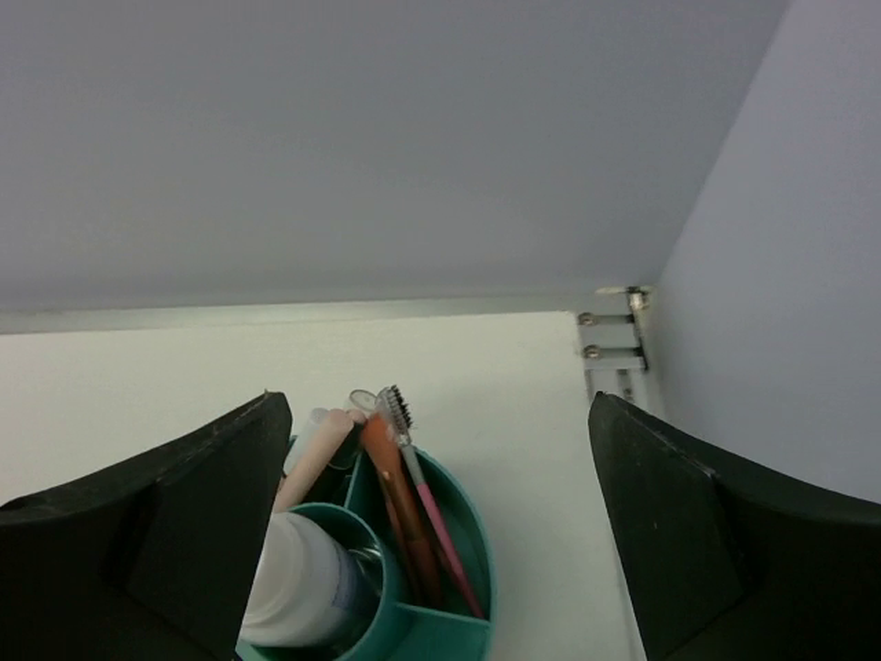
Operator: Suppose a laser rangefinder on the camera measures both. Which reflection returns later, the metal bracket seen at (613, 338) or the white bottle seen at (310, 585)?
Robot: the metal bracket
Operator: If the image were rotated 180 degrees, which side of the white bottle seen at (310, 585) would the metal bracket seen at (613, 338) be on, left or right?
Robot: left
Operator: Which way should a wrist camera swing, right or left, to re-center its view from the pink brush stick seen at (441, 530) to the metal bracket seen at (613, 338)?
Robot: right
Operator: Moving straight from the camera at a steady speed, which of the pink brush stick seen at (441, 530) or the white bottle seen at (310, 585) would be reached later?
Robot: the pink brush stick
